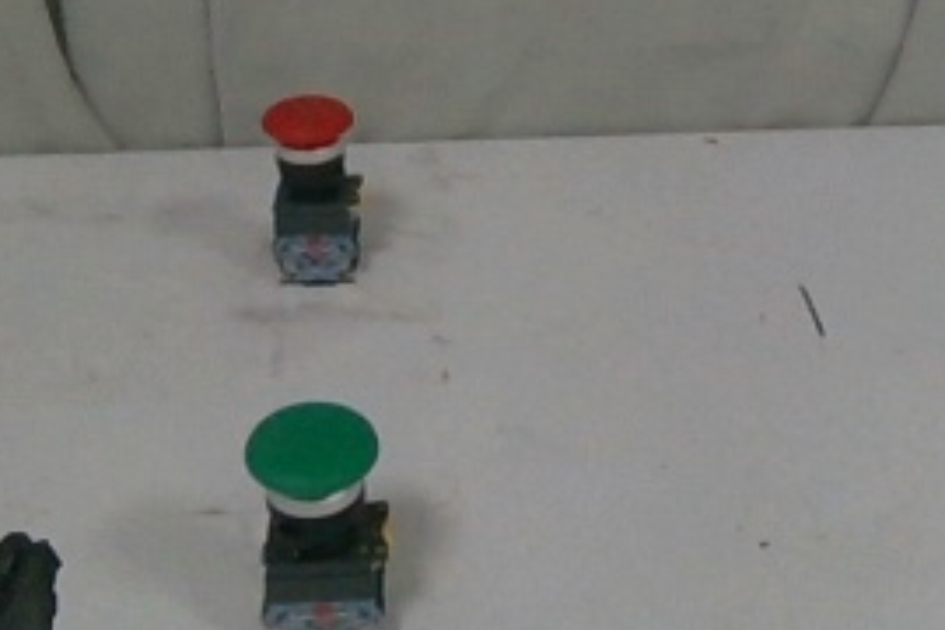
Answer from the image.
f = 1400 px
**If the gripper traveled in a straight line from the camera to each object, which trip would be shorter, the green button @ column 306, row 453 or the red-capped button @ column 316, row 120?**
the green button

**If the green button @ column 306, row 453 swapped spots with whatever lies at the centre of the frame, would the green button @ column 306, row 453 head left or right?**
right

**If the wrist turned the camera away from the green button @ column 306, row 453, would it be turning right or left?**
right

